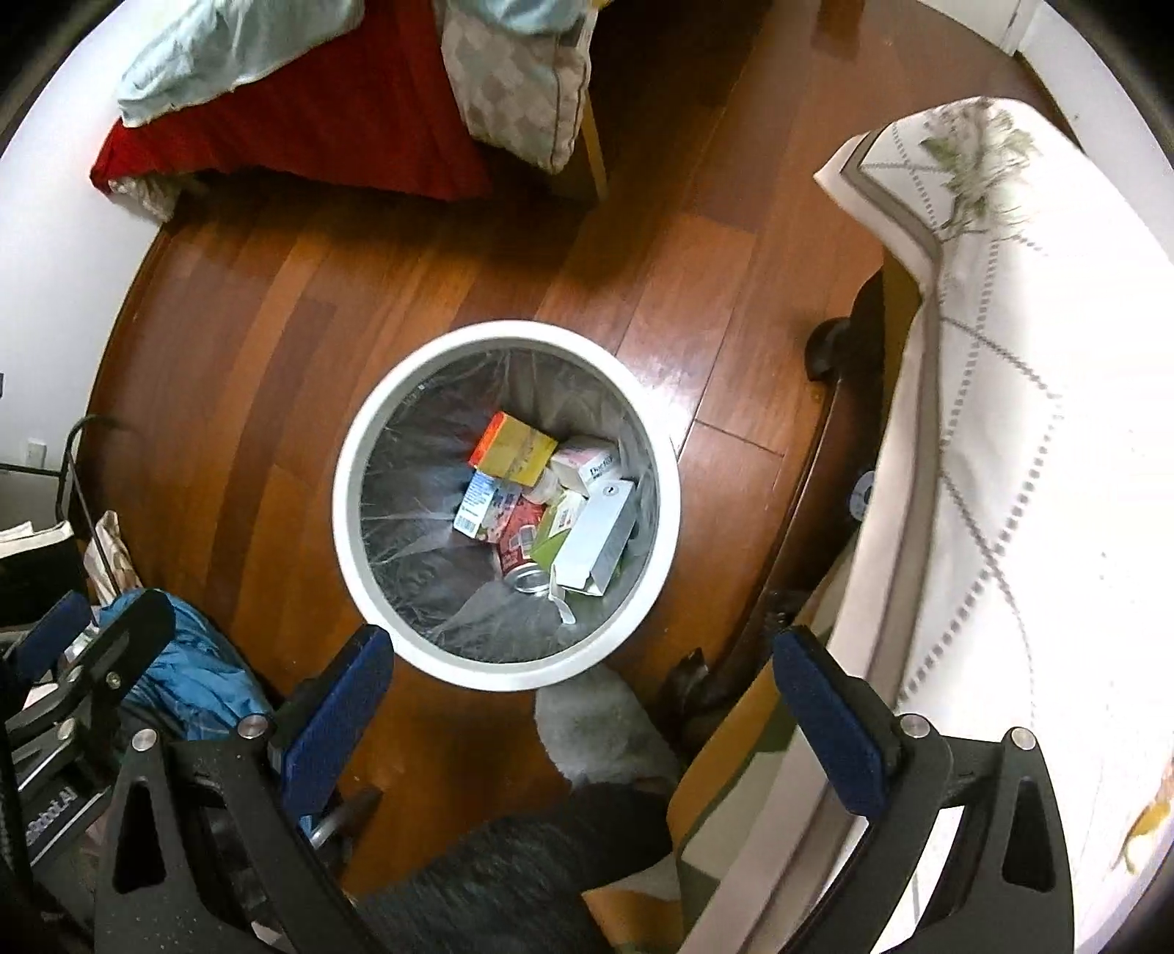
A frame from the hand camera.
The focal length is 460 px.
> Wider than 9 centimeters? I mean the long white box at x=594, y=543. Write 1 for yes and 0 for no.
0
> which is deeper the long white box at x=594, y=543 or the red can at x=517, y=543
the red can
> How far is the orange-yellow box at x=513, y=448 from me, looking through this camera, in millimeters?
415 millimeters
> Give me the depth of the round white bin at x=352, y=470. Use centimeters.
31.1 centimeters
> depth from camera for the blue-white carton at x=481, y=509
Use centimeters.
44.8 centimeters
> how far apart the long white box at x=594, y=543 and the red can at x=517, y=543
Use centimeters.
12.4 centimeters
